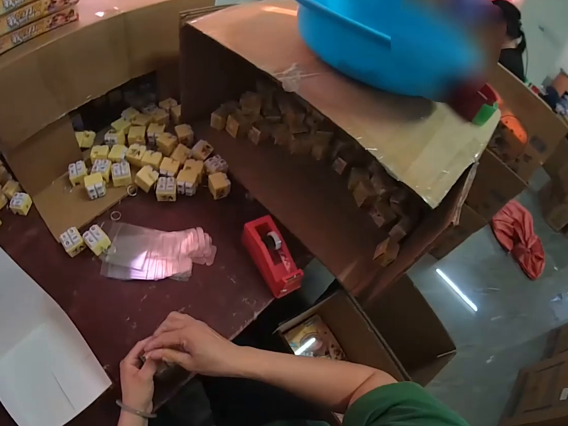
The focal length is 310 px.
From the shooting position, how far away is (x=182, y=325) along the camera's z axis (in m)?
0.402

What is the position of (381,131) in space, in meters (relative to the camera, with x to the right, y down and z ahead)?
(0.149, -0.123, 0.450)

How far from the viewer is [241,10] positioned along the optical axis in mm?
593

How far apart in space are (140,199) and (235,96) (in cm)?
39.2

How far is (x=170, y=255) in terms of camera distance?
59.7 centimetres

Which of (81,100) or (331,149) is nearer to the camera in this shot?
(81,100)

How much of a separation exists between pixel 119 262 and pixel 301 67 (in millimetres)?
508

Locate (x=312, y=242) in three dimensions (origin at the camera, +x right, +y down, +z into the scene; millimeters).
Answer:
(61, 63, 675)

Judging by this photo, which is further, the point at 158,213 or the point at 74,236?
the point at 158,213

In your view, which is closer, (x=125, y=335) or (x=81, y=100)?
(x=125, y=335)

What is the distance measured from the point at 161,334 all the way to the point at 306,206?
43.9cm

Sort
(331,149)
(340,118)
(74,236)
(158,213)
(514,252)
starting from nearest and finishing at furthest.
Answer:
(340,118) → (74,236) → (158,213) → (331,149) → (514,252)

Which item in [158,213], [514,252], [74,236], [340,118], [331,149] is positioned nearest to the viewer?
[340,118]

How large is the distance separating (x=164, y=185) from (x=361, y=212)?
46.5 cm

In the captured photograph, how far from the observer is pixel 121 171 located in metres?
0.635

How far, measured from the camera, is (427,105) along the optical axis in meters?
0.518

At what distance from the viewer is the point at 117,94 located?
0.794 m

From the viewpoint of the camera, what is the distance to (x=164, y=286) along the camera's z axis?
1.847ft

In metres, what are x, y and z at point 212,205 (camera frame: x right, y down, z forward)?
(-0.160, -0.017, 0.694)

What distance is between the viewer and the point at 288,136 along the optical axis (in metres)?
0.826

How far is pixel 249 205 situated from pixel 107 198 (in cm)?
33.3

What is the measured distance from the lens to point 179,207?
0.672 metres

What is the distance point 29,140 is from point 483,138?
36.98 inches
